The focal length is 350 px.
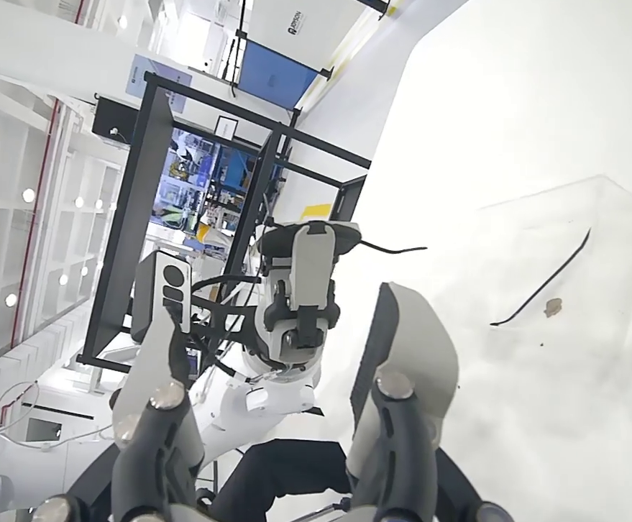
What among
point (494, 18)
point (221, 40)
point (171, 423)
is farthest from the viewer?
point (221, 40)

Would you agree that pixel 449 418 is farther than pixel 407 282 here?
No

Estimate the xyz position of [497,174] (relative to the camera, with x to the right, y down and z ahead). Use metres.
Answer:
(0.167, -0.081, 0.335)

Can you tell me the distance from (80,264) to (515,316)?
491.9cm

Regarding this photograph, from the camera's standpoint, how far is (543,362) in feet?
0.790

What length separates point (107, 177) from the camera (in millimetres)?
3977

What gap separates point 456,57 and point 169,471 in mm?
545

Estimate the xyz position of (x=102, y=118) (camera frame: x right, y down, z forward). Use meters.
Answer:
(-1.421, -0.949, 2.189)

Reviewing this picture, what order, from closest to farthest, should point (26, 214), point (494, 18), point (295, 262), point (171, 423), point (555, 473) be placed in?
point (171, 423) < point (295, 262) < point (555, 473) < point (494, 18) < point (26, 214)

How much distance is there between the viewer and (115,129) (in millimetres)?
2219

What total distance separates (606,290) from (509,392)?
0.095 meters

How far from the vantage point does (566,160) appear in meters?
0.272

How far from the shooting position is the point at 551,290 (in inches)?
9.96

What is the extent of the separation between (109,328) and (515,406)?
2.951ft

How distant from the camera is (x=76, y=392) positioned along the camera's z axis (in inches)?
134.71

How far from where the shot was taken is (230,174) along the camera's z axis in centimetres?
257.1

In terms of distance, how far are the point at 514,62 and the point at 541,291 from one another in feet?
0.796

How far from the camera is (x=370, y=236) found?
535 millimetres

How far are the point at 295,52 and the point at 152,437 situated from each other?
11.644ft

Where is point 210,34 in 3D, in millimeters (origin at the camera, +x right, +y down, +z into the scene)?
(-1199, -2552, 3837)

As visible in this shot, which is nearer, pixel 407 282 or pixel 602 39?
pixel 602 39

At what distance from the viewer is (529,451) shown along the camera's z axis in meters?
0.228

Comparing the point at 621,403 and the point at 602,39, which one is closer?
the point at 621,403
